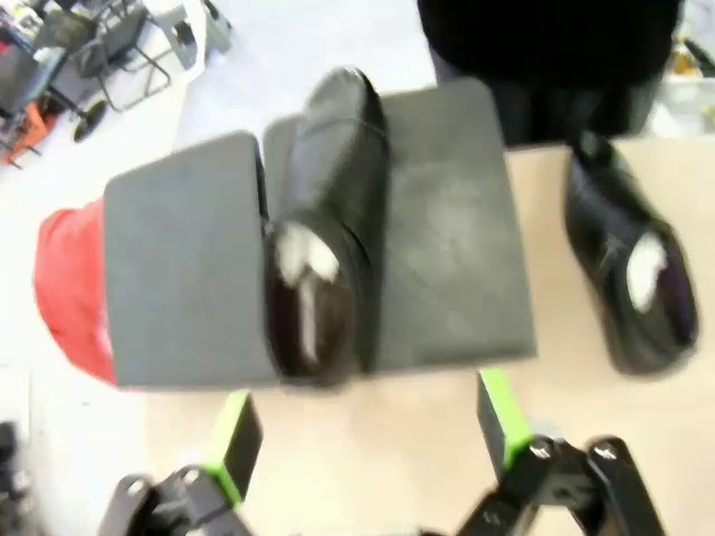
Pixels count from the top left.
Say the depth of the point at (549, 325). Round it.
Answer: It's about 0.36 m away.
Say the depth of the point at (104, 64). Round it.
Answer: It's about 1.67 m away.
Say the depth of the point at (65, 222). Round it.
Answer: It's about 0.72 m away.
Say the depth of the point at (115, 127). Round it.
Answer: It's about 2.04 m away.
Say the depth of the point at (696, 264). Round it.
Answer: It's about 0.33 m away.
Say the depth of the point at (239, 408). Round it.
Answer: It's about 0.13 m away.
